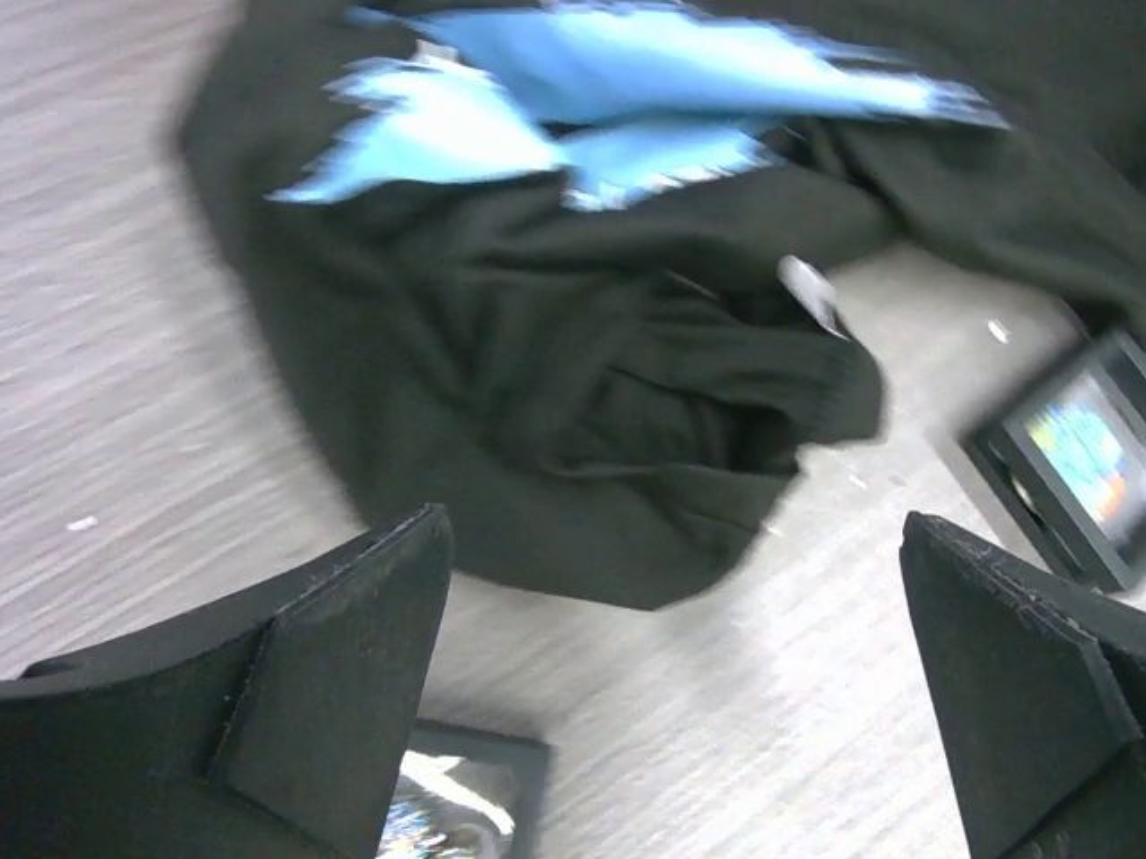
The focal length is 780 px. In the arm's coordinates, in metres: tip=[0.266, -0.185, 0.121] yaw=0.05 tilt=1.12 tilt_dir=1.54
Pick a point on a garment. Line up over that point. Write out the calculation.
Garment: at (516, 187)
Spot straight below the gripper: (632, 557)
Error right in the image ≈ -0.035 m
Error up in the image ≈ 0.087 m
Image right, in the arm's axes = (cos(yaw), sin(yaw)) = (cos(0.05), sin(0.05)) = (0.999, 0.050)
Image up, in the arm's axes = (-sin(yaw), cos(yaw)) = (-0.050, 0.999)
Move = error right × image right + error up × image up = -0.035 × (0.999, 0.050) + 0.087 × (-0.050, 0.999) = (-0.039, 0.085) m
Goal = tip + move = (0.266, -0.185) + (-0.039, 0.085) = (0.227, -0.100) m
Distance to move = √((-0.039)² + 0.085²) = 0.094 m
Lined up already (within 0.02 m)? 0.094 ≥ 0.02, so no
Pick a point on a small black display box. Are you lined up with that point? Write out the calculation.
Small black display box: at (1107, 473)
Spot straight below the gripper: (632, 557)
Error right in the image ≈ 0.174 m
Error up in the image ≈ 0.033 m
Image right, in the arm's axes = (cos(yaw), sin(yaw)) = (cos(0.05), sin(0.05)) = (0.999, 0.050)
Image up, in the arm's axes = (-sin(yaw), cos(yaw)) = (-0.050, 0.999)
Move = error right × image right + error up × image up = 0.174 × (0.999, 0.050) + 0.033 × (-0.050, 0.999) = (0.172, 0.042) m
Goal = tip + move = (0.266, -0.185) + (0.172, 0.042) = (0.438, -0.143) m
Distance to move = √(0.172² + 0.042²) = 0.177 m
Lined up (within 0.02 m)? 0.177 ≥ 0.02, so no
